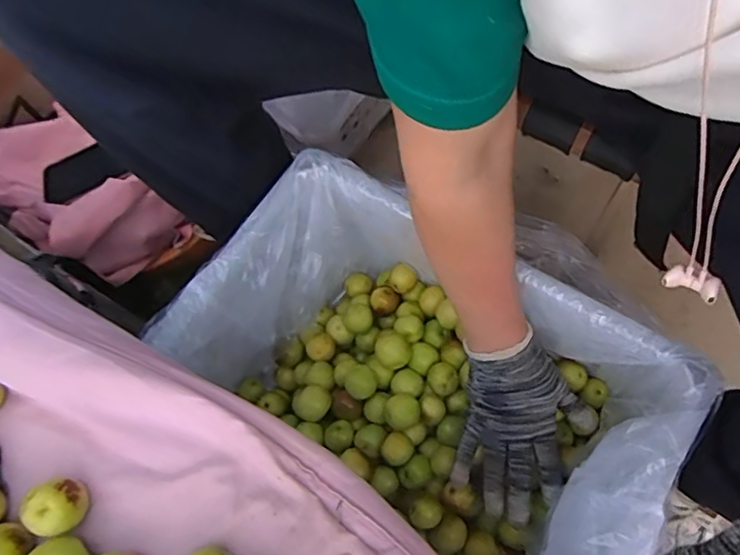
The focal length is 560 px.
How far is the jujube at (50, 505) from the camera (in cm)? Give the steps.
Opposite edges: (18, 508), (89, 508)
Physical size ≈ 3.9 cm
Apparent size = 89 - 18 = 71 px
Depth = focal length * physical size / apparent size = 560 * 3.9 / 71 = 30.8 cm
